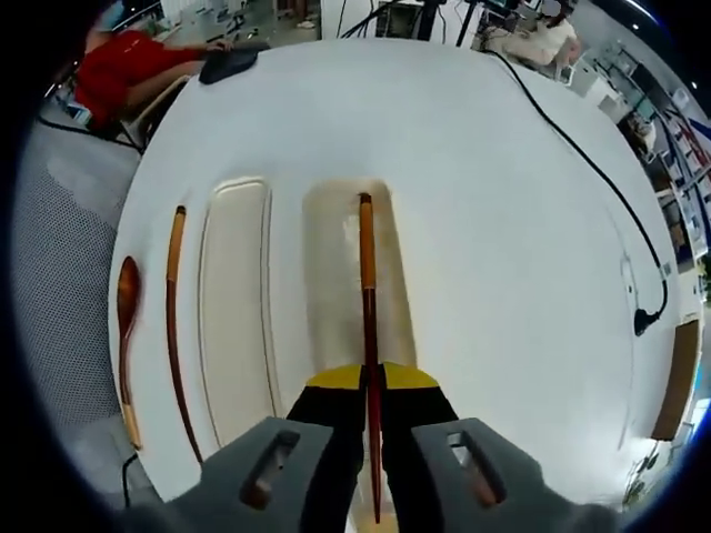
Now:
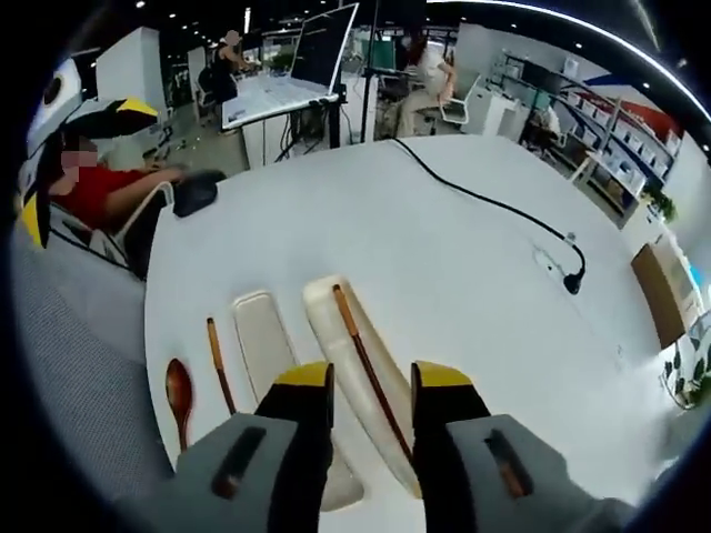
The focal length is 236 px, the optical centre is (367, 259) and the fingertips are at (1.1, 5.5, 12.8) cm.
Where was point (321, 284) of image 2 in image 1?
[345, 188]
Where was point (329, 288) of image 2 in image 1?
[354, 195]
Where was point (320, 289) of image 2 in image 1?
[340, 194]
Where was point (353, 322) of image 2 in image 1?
[373, 255]
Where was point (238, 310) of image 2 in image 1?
[217, 199]
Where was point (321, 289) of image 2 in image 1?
[342, 194]
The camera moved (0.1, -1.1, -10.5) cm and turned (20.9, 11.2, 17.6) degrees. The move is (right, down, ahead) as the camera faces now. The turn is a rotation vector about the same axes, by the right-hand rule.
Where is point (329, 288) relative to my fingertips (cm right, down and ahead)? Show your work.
Match in image 1: (354, 195)
Lens distortion: small
Without the rotation = (354, 195) rotated by (-20.9, -11.2, -17.6) degrees = (302, 295)
Parallax in x = 302 - 329 = -27 px
Pixels from centre = 302 - 367 = -65 px
Depth = (focal length * move right - pixels from centre * move ahead) / parallax = (236 * 0.1 - (-65) * (-10.5)) / (-27) = (23.6 - 682.5) / (-27) = -658.9 / (-27) = 24.4 cm
Right of the camera = (x - centre x) * depth / focal length = (329 - 367) * 24.4 / 236 = -3.9 cm
Down from the camera = (y - centre y) * depth / focal length = (288 - 259) * 24.4 / 236 = 3.0 cm
Offset = (right, down, depth) - fingertips = (-3.9, 3.0, 24.4) - (1.1, 5.5, 12.8) = (-5.0, -2.5, 11.6) cm
Would the fingertips close on that exact spot? no
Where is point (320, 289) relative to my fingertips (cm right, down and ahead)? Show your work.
Match in image 1: (340, 194)
Lens distortion: small
Without the rotation = (340, 194) rotated by (-20.9, -11.2, -17.6) degrees = (287, 298)
Parallax in x = 287 - 320 = -33 px
Pixels from centre = 287 - 367 = -80 px
Depth = (focal length * move right - pixels from centre * move ahead) / parallax = (236 * 0.1 - (-80) * (-10.5)) / (-33) = (23.6 - 840) / (-33) = -816.4 / (-33) = 24.7 cm
Right of the camera ~ -5.1 cm
Down from the camera ~ 3.2 cm
Offset = (right, down, depth) - fingertips = (-5.1, 3.2, 24.7) - (1.1, 5.5, 12.8) = (-6.2, -2.3, 11.9) cm
Would the fingertips close on that exact spot? no
